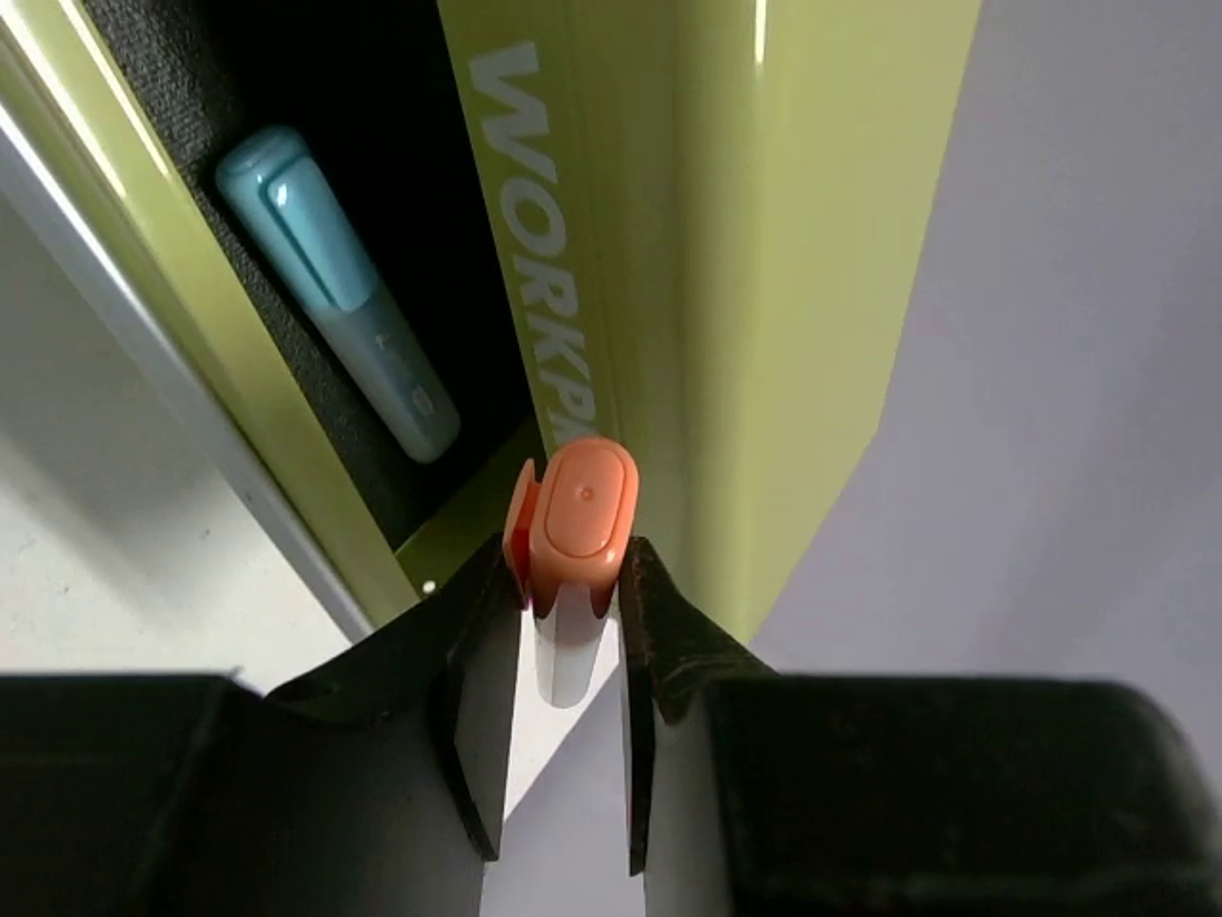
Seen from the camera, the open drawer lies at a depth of 13 cm.
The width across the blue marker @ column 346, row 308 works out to 2 cm.
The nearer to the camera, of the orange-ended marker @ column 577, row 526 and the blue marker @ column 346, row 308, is the orange-ended marker.
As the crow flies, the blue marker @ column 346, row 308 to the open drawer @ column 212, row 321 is 7 cm.
